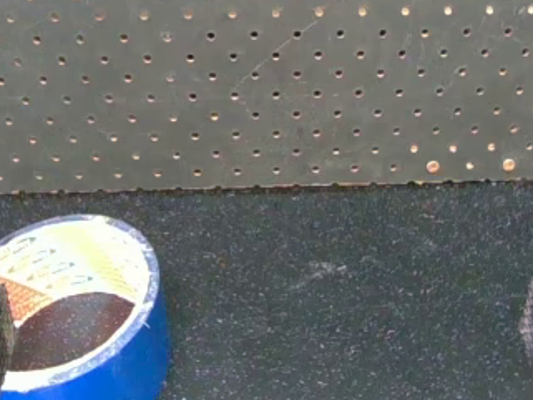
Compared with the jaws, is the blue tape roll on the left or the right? Left.
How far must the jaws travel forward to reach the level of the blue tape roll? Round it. 6 centimetres.
